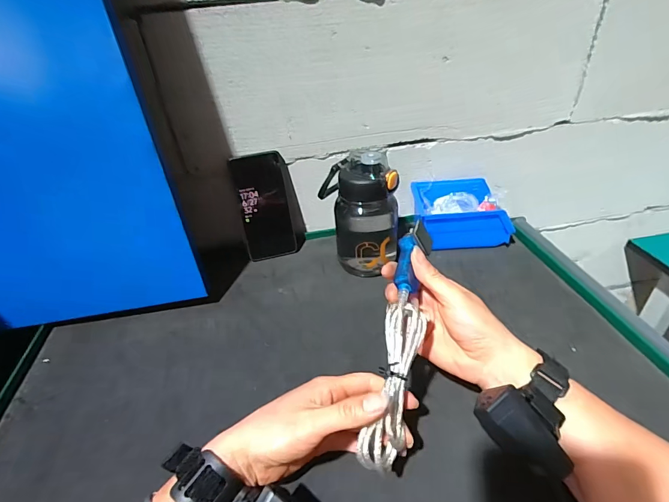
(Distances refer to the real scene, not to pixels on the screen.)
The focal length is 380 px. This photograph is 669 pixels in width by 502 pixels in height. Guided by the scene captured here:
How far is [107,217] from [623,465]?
2.857 feet

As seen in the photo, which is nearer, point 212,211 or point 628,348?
point 628,348

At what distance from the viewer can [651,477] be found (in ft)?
0.834

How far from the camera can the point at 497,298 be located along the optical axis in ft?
1.611

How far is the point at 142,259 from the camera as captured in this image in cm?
89.4

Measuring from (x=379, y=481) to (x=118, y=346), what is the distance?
354mm

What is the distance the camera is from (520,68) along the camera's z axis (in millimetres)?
544

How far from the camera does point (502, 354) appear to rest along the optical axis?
319 millimetres

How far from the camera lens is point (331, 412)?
28.1 cm

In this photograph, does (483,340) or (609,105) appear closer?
(483,340)

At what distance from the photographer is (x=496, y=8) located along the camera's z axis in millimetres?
495

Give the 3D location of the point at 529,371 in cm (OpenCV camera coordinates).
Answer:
(16.0, 9.9, 30.9)

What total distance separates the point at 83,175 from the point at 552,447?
0.834 metres

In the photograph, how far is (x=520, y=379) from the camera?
1.023ft

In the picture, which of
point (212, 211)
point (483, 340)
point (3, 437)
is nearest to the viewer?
point (483, 340)

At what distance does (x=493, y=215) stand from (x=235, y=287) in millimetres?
386

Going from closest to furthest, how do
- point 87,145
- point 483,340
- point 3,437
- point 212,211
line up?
point 483,340
point 3,437
point 212,211
point 87,145

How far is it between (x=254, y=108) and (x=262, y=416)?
388 millimetres

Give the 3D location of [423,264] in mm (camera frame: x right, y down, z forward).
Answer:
(81, 12, 345)

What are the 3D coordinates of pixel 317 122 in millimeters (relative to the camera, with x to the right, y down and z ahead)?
(-24, -184, 540)

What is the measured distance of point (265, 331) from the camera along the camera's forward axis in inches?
18.49

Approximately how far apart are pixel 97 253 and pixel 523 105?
0.811 meters

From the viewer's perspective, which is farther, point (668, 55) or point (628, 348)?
point (668, 55)
